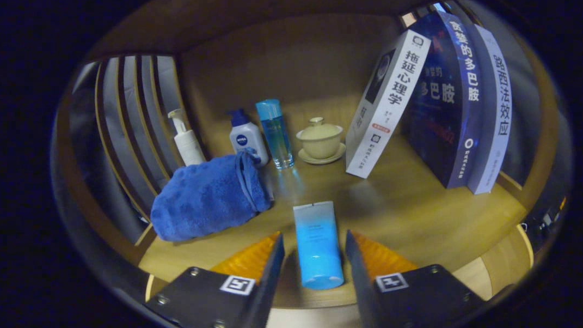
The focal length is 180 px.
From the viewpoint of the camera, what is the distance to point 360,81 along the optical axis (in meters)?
0.316

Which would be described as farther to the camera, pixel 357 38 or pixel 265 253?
pixel 357 38

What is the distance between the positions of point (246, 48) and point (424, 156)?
42.2cm

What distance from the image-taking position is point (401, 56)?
0.138m

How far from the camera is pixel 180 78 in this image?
0.322 m

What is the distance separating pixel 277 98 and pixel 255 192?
9.55 inches

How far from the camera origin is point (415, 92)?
22.5cm

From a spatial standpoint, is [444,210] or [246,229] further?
[246,229]

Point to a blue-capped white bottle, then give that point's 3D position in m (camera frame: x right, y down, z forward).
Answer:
(246, 138), at (-0.086, -0.055, 0.331)

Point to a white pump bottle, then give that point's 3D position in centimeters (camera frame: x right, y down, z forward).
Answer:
(186, 141), at (-20.6, -5.0, 30.4)

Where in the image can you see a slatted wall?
(127, 111)

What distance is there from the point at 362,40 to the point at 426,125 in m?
0.249

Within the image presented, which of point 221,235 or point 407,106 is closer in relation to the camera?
point 221,235

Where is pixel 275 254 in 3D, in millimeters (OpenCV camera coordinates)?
(-13, 71, 108)

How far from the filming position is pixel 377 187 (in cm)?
21.4

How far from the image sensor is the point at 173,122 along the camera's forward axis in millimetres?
299

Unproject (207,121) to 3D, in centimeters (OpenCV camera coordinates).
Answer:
(-20.2, -11.3, 37.8)

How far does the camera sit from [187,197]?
186 mm

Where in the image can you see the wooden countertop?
(410,214)

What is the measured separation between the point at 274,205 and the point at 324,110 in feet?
0.806

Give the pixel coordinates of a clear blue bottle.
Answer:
[275, 133]

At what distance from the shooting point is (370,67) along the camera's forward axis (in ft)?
0.974

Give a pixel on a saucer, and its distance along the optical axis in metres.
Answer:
(321, 161), 0.294 metres
